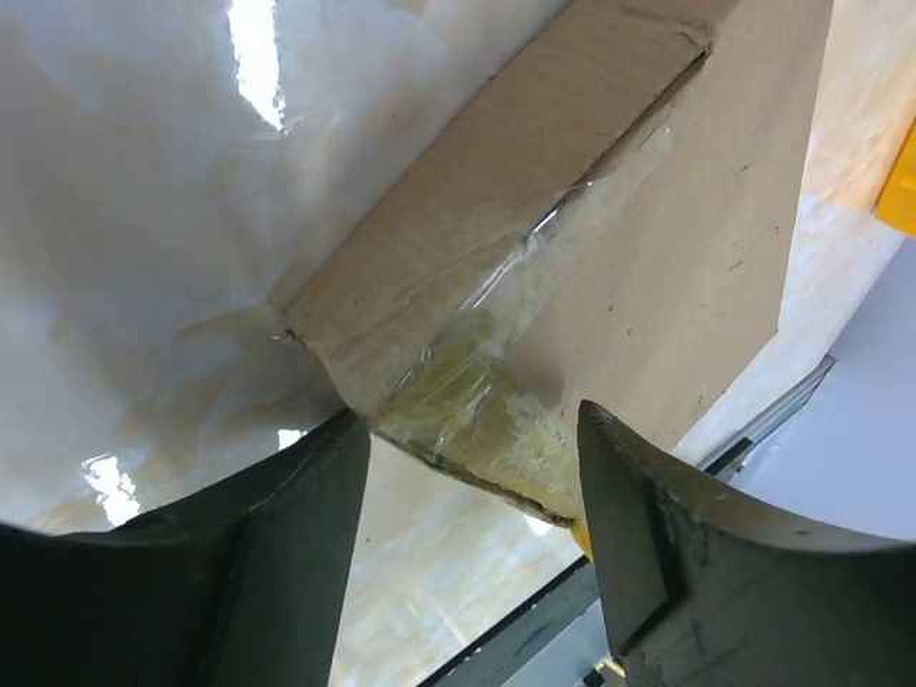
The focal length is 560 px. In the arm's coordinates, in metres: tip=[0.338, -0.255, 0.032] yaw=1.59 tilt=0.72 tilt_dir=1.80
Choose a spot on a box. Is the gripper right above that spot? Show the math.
Box: at (583, 244)
Where the gripper would land: (468, 416)
Offset right in the picture ≈ 0.018 m
Offset up in the picture ≈ 0.053 m
Picture right, in the arm's axes = (cos(yaw), sin(yaw)) = (cos(1.59), sin(1.59)) = (-0.019, 1.000)
Picture up, in the arm's axes = (-sin(yaw), cos(yaw)) = (-1.000, -0.019)
Move = offset right × picture right + offset up × picture up = 0.018 × (-0.019, 1.000) + 0.053 × (-1.000, -0.019) = (-0.053, 0.017) m
Goal = tip + move = (0.338, -0.255) + (-0.053, 0.017) = (0.285, -0.238) m
Distance to move = √((-0.053)² + 0.017²) = 0.056 m
Lined up (within 0.02 m)? 0.056 ≥ 0.02, so no
